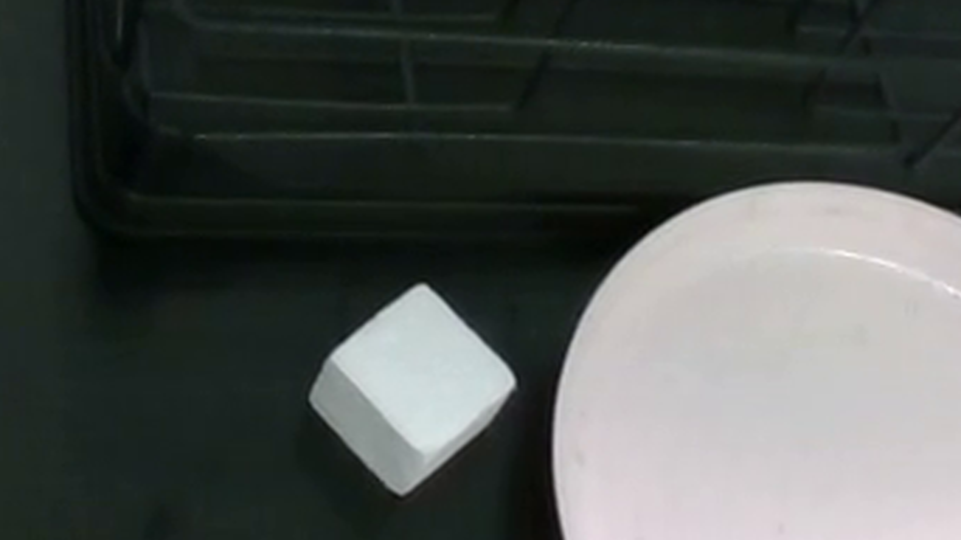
Width of the white cube near (411, 386) greater than 10 centimeters?
A. Yes
B. No
B
What's the distance to the white cube near (411, 386) from the camera position?
A. 41 centimeters
B. 113 centimeters
C. 187 centimeters
D. 68 centimeters
A
